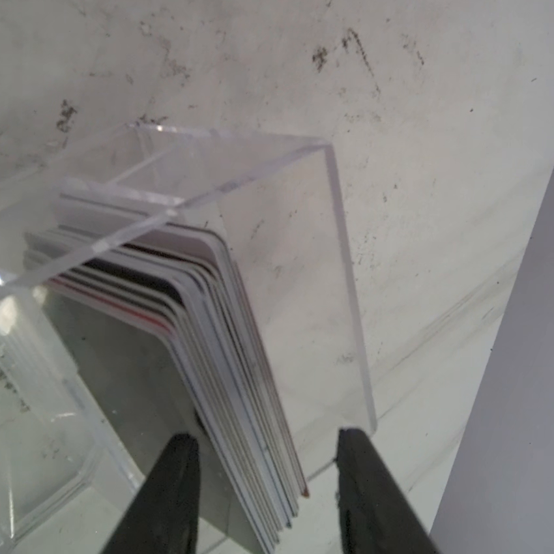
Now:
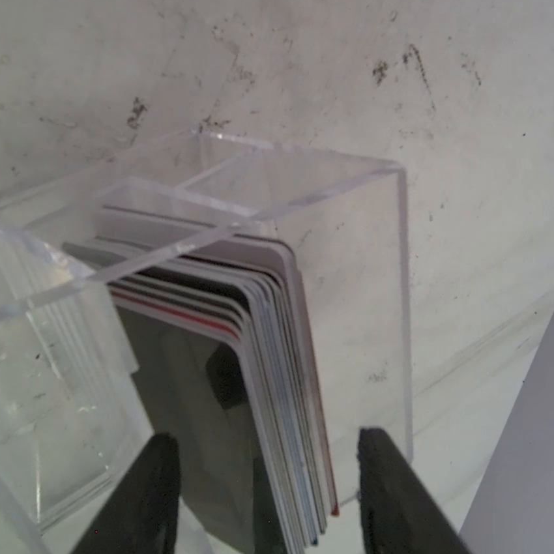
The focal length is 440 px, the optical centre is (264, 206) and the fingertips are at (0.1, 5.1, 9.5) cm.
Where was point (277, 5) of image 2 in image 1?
out of view
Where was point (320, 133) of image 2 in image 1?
[263, 123]
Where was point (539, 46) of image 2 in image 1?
[479, 22]
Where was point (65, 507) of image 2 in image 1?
[32, 519]
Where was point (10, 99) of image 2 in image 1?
out of view
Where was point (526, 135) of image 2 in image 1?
[474, 111]
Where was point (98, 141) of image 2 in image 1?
[27, 147]
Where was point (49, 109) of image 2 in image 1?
out of view
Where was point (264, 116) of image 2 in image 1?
[204, 110]
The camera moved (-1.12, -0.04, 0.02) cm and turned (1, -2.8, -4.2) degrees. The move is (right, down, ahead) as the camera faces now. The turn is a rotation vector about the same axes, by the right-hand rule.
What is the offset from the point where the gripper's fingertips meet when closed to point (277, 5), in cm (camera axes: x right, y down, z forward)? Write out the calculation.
In image 1: out of view, so can't triangulate
Depth by eye: about 13.9 cm
Right of the camera: about 0.4 cm
Down from the camera: about -5.9 cm
From the fingertips = (right, down, depth) - fingertips = (0.4, -5.9, 13.9) - (0.1, 5.1, 9.5) = (0.3, -11.0, 4.4) cm
Would the fingertips close on that exact spot? no
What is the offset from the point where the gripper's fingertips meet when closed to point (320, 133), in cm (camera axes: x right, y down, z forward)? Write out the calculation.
In image 1: (263, 123)
Lens distortion: small
Corrected for the turn = (263, 123) rotated by (-1, 2.8, 4.2) degrees = (290, 132)
Disparity in x = 290 - 320 = -30 px
Pixels from centre = 290 - 264 = 26 px
Depth = (focal length * move right - pixels from centre * move ahead) / disparity = (440 * (-1.12) - 26 * 0.02) / (-30) = (-492.8 - 0.52) / (-30) = -493.32 / (-30) = 16.4 cm
Right of the camera = (x - centre x) * depth / focal length = (320 - 264) * 16.4 / 440 = 2.1 cm
Down from the camera = (y - centre y) * depth / focal length = (133 - 206) * 16.4 / 440 = -2.7 cm
From the fingertips = (right, down, depth) - fingertips = (2.1, -2.7, 16.4) - (0.1, 5.1, 9.5) = (2.0, -7.8, 6.9) cm
Would the fingertips close on that exact spot? no
